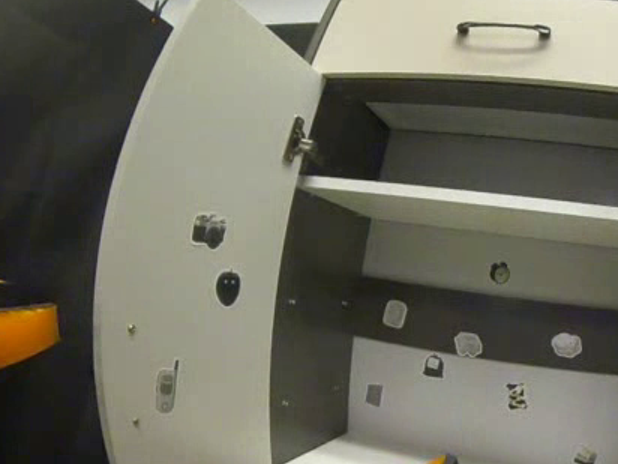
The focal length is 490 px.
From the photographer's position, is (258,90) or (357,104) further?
(357,104)

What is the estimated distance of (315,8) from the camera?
69.04 inches

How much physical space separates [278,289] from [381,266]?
0.894 feet

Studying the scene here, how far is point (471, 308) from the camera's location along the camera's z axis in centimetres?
76.8

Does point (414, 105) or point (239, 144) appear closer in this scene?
point (239, 144)

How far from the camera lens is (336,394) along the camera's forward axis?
0.82m

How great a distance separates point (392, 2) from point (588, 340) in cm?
67.0

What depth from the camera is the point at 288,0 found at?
182.9 centimetres

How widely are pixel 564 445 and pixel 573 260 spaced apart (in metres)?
0.37

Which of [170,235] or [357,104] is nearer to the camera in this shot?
[170,235]

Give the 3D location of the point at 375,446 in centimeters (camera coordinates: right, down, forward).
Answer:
(8.2, 42.6, 78.5)

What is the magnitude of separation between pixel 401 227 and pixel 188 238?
1.583 feet

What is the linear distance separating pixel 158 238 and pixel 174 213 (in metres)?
0.03

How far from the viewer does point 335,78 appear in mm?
628

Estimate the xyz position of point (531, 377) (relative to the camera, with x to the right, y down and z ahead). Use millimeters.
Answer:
(348, 278, 697)

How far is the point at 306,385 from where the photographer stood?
732 mm

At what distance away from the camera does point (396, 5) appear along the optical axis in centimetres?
60.1

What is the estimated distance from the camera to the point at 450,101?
2.013ft

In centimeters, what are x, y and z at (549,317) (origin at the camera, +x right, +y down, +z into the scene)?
(38.3, 16.3, 69.8)

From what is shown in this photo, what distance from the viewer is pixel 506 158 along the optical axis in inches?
30.00

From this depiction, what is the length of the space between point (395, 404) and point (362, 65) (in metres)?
0.63
